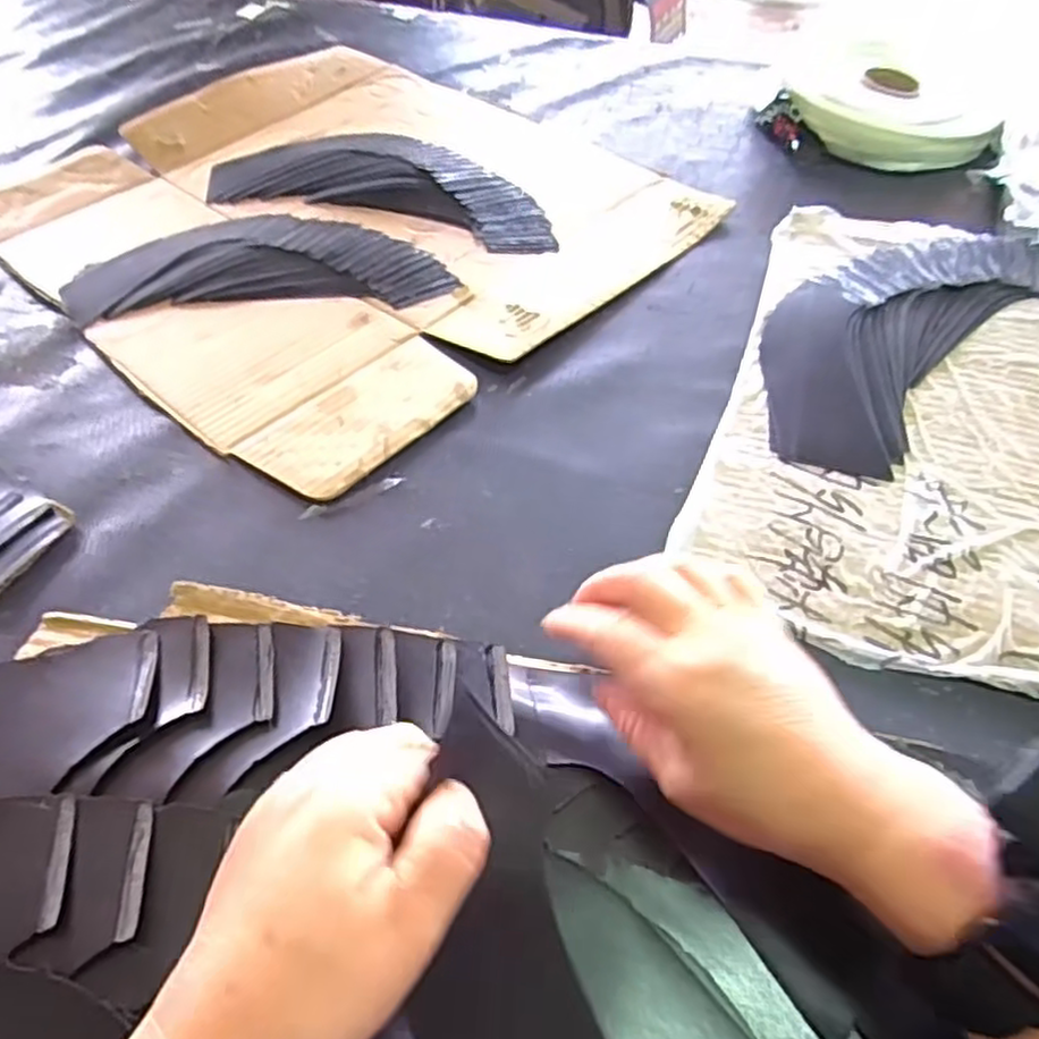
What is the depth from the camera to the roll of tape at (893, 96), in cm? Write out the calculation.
Opposite edges: (785, 76), (999, 137)
Actual size across the line of sight ≈ 18.4 cm
Size in the image = √((999 − 785)² + (137 − 76)²) = 223 px
Focal length ≈ 790 px
Depth = focal length × actual size / size in the image = 790 × 18.4 / 223 = 65.2 cm
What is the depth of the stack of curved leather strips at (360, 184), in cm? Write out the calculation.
Opposite edges: (211, 169), (551, 228)
Actual size across the line of sight ≈ 27.6 cm
Size in the image = √((551 − 211)² + (228 − 169)²) = 345 px
Depth = focal length × actual size / size in the image = 790 × 27.6 / 345 = 63.2 cm
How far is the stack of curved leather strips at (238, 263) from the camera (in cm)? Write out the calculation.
Opposite edges: (61, 301), (460, 280)
Actual size across the line of sight ≈ 28.4 cm
Size in the image = √((460 − 61)² + (301 − 280)²) = 400 px
Depth = focal length × actual size / size in the image = 790 × 28.4 / 400 = 56.1 cm
